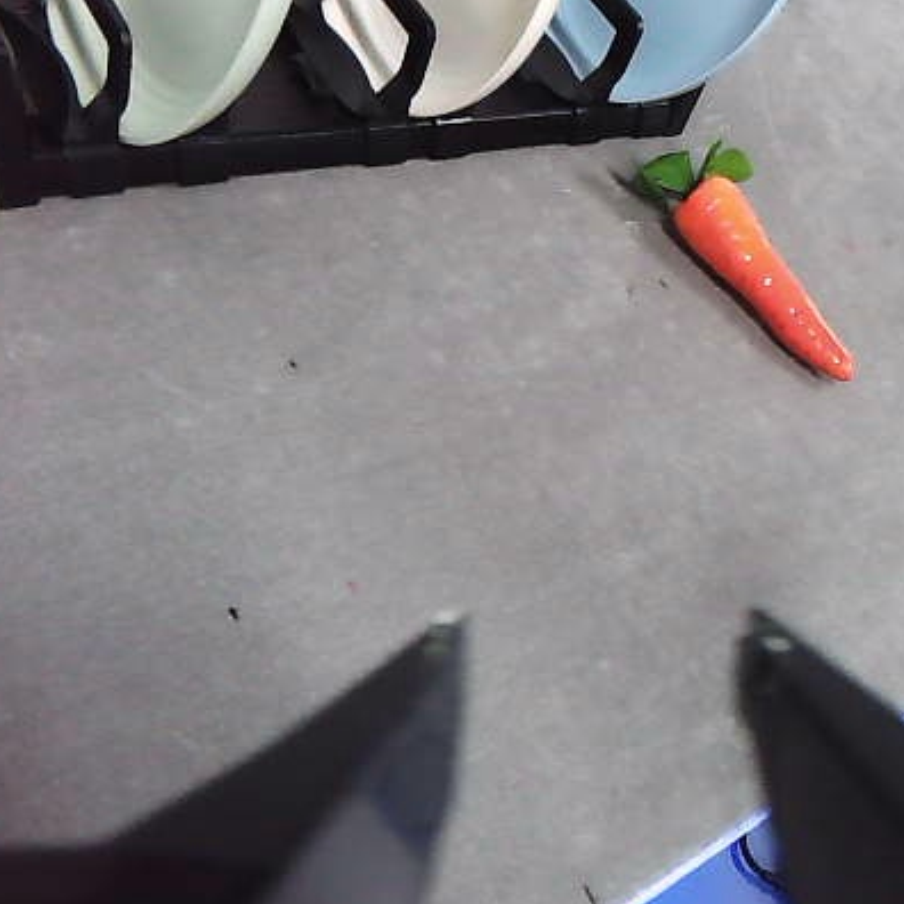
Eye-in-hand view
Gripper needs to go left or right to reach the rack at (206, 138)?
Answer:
Left.
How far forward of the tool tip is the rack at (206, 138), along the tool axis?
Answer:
Roughly 15.4 in.
